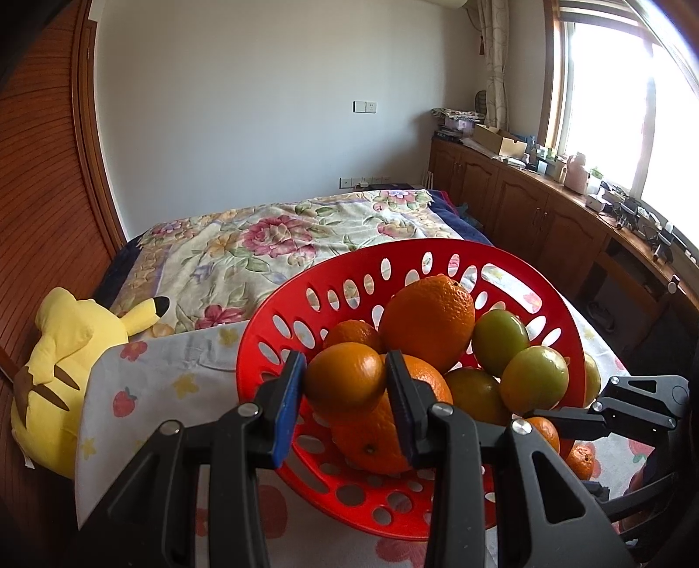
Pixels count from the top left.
Q1. The red basket at [437, 262] is how far from the camera in metres? Number only.
A1. 0.25

Q2. Give me the direct distance from the point at [377, 159] to the red basket at [437, 262]. Give it in metres. Number only.
A2. 1.89

Q3. Compute the depth of the point at [496, 138] in camera coordinates. Give it in metres. Number only.
A3. 1.26

